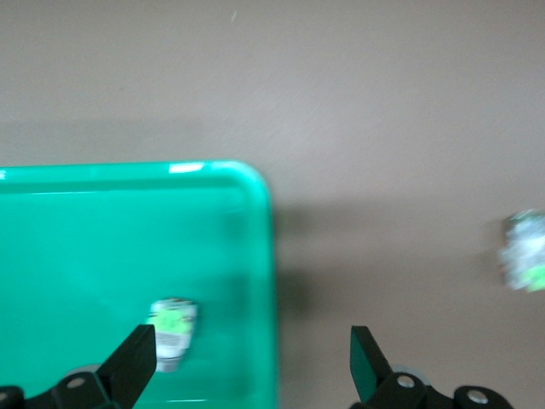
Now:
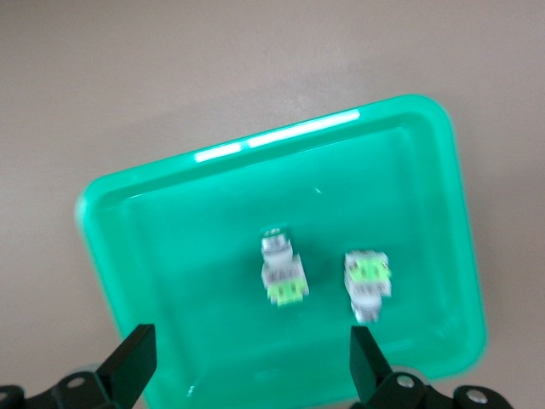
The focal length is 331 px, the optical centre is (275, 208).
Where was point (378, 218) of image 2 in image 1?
[201, 272]
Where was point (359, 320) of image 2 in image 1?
[160, 369]
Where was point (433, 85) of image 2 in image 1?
[273, 156]
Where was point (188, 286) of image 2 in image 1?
[3, 298]
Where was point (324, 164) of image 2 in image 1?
[156, 209]
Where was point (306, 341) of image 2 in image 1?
hidden
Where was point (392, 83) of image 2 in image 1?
[234, 146]
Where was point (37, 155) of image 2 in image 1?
out of view
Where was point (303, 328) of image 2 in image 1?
hidden
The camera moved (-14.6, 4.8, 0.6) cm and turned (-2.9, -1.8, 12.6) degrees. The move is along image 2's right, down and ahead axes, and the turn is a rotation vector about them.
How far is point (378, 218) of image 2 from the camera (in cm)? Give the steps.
In image 1: (201, 272)
Lens distortion: small
With the camera's turn undone = (201, 272) rotated by (2.9, 1.8, -12.6) degrees = (226, 268)
Disparity in x = 226 - 378 = -152 px
Pixels from centre = 226 - 275 = -49 px
Depth = (focal length × move right - pixels from centre × move ahead) / disparity = (331 × (-14.6) - (-49) × 0.6) / (-152) = (-4832.6 - (-29.4)) / (-152) = -4803.2 / (-152) = 31.6 cm
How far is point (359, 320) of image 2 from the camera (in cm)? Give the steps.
In image 1: (160, 369)
Lens distortion: small
With the camera's turn undone = (160, 369) rotated by (2.9, 1.8, -12.6) degrees = (209, 367)
Disparity in x = 209 - 359 = -150 px
Pixels from centre = 209 - 275 = -66 px
Depth = (focal length × move right - pixels from centre × move ahead) / disparity = (331 × (-14.6) - (-66) × 0.6) / (-150) = (-4832.6 - (-39.6)) / (-150) = -4793 / (-150) = 32.0 cm
